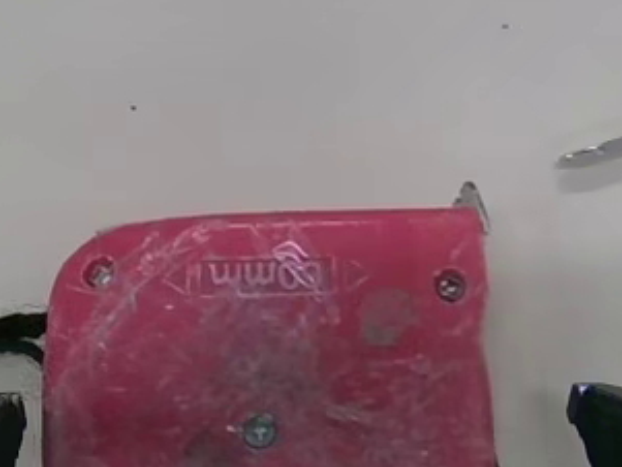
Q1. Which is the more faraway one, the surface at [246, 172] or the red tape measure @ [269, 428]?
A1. I think the surface at [246, 172].

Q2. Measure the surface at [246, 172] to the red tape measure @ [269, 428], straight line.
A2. Approximately 5.0 cm.

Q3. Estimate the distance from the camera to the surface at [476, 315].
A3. Estimated at 10.1 cm.

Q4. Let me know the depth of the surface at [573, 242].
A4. 12.8 cm from the camera.

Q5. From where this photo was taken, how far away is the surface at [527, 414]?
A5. Roughly 11.8 cm.

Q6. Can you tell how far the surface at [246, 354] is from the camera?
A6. Roughly 9.7 cm from the viewpoint.

